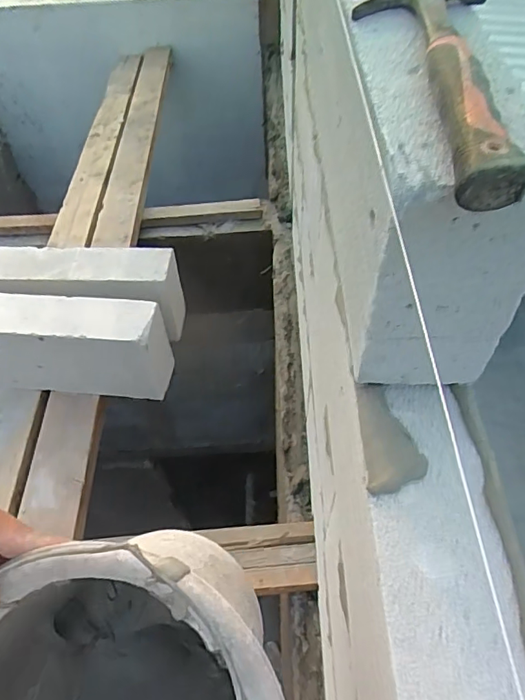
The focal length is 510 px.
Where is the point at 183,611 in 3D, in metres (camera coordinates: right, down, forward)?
(-0.046, 0.151, 0.302)

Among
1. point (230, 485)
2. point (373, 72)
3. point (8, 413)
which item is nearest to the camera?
point (373, 72)

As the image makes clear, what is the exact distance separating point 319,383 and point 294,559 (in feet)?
1.006

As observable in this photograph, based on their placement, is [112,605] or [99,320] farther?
[99,320]

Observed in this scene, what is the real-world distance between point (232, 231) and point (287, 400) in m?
0.592

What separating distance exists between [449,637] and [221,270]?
127.7 centimetres

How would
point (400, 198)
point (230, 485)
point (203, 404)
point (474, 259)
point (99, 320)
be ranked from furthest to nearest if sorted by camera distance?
point (230, 485) > point (203, 404) > point (99, 320) > point (474, 259) > point (400, 198)

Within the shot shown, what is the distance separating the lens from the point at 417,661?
1.057 ft

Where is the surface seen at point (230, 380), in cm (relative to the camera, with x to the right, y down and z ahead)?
(-13.3, 12.3, 209.2)

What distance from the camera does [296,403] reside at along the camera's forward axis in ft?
3.736

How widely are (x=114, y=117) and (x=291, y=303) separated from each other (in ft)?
3.449

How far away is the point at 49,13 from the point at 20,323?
65.44 inches

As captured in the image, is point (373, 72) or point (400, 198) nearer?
point (400, 198)

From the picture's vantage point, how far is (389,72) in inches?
13.53

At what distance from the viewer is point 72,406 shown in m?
1.053

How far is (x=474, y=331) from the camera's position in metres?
0.365

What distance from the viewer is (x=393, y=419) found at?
0.416 meters

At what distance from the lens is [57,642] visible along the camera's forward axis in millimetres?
410

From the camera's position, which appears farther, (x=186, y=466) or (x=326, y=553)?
(x=186, y=466)

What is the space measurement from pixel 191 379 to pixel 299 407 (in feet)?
3.477

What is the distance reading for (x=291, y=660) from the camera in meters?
0.856

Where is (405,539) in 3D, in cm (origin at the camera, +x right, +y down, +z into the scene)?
(9.9, 13.1, 36.5)

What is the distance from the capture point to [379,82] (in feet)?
1.112
